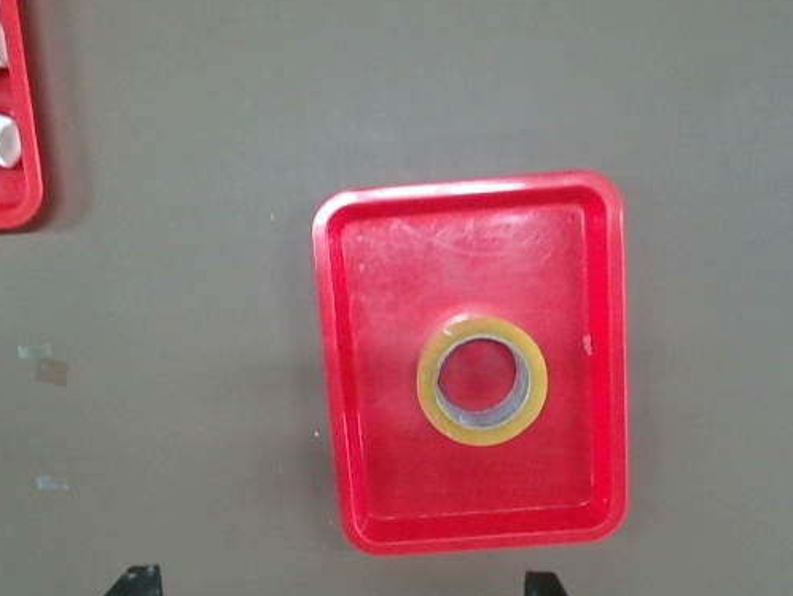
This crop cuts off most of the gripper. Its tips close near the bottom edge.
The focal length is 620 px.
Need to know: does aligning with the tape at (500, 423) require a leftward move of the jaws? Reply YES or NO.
NO
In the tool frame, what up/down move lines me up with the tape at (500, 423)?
down 3.7 cm
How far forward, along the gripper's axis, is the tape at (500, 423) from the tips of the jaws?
36.7 cm
